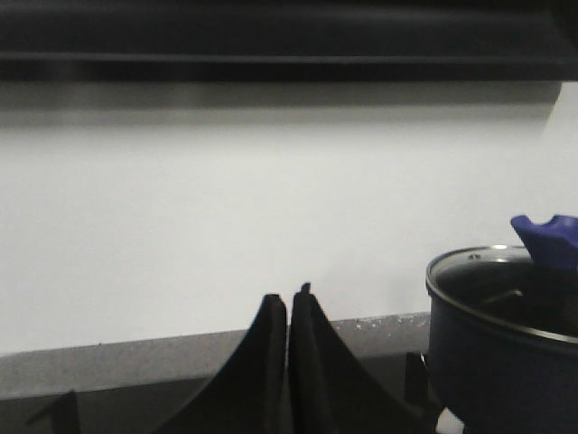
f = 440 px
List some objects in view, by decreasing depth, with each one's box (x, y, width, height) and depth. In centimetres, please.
blue object: [510, 215, 68, 56]; 29.2 cm
black cooking pot: [426, 216, 152, 218]; 26.2 cm

